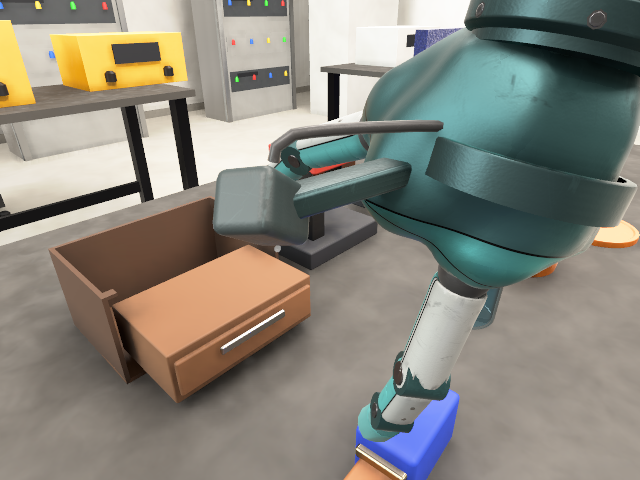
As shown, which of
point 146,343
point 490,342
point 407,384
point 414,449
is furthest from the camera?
point 490,342

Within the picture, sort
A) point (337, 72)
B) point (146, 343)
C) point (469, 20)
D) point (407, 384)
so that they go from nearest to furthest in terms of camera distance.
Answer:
point (469, 20) → point (407, 384) → point (146, 343) → point (337, 72)

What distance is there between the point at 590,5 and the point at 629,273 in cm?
53.8

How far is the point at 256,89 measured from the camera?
15.474ft

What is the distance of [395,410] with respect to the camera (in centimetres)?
18.5

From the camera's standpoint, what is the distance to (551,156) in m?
0.11

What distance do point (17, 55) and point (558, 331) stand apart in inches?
73.45

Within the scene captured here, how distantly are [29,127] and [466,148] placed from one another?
4.07 m

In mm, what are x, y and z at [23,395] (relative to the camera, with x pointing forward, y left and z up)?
(359, 250, -131)

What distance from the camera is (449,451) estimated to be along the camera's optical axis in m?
0.31

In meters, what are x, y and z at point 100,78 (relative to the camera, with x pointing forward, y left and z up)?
(1.856, 0.959, 0.705)

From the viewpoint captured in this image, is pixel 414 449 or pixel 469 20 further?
pixel 414 449

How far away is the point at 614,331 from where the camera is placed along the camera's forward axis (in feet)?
1.40

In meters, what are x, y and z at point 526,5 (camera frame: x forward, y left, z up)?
(0.104, -0.050, 0.057)

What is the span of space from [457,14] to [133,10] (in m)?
3.43

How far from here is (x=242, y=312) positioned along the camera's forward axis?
35.9cm

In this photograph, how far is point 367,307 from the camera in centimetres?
46.4

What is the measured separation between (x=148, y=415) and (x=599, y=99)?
35.8cm

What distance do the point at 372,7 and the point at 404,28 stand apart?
214.6cm

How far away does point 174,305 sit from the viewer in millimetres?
368

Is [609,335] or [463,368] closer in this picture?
[463,368]

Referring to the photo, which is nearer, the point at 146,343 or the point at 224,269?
the point at 146,343

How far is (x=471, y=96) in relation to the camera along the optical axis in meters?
0.12
